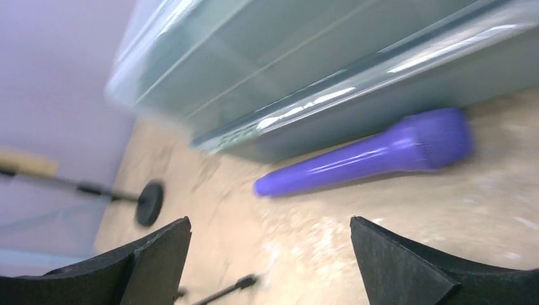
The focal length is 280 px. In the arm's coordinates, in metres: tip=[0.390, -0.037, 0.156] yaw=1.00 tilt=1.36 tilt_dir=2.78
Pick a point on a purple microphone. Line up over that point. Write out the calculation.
Purple microphone: pixel (427, 141)
Spot straight below the gripper: (388, 259)
Gap right in the image ≈ 0.067 m
Gap up in the image ≈ 0.068 m
Image right, in the arm's axes = (cos(yaw), sin(yaw)) = (cos(1.00), sin(1.00)) = (0.540, 0.841)
Image up, in the arm's axes = (-sin(yaw), cos(yaw)) = (-0.841, 0.540)
Move = gap right × image right + gap up × image up = 0.067 × (0.540, 0.841) + 0.068 × (-0.841, 0.540) = (-0.021, 0.093) m
New position = tip + move = (0.390, -0.037) + (-0.021, 0.093) = (0.369, 0.056) m
Length of the move = √((-0.021)² + 0.093²) = 0.095 m
Lined up already (within 0.02 m)? 0.095 ≥ 0.02, so no
